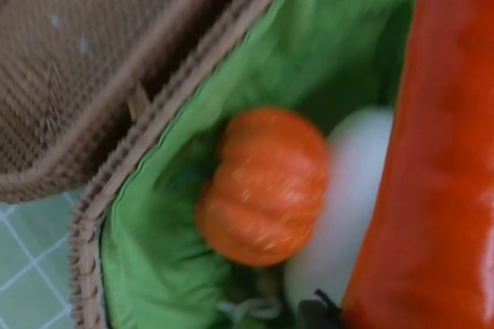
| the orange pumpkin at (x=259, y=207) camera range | 24.4 centimetres |
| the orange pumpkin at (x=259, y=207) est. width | 5.2 centimetres |
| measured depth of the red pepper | 9.4 centimetres |
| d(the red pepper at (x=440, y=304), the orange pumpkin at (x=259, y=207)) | 15.1 centimetres |
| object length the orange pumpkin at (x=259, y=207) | 7.5 centimetres |
